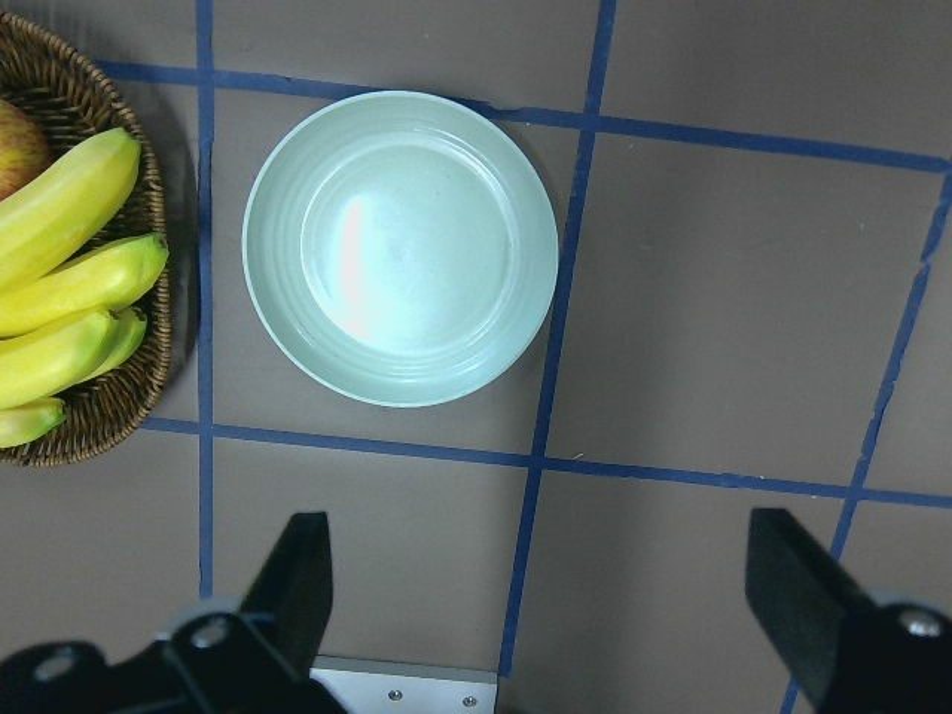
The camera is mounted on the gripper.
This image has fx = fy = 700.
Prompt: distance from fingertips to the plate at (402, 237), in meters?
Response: 0.318 meters

